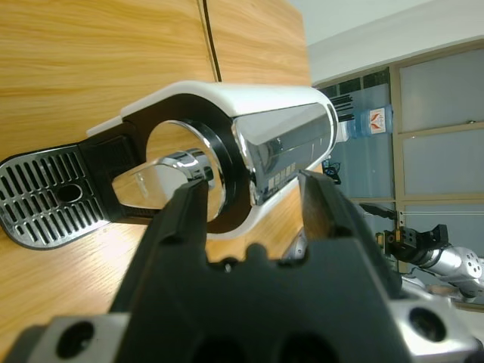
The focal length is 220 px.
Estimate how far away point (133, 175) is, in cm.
12.8
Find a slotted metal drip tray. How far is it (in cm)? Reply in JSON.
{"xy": [51, 207], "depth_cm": 19.4}
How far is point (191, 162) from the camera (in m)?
0.122
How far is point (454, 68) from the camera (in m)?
1.702
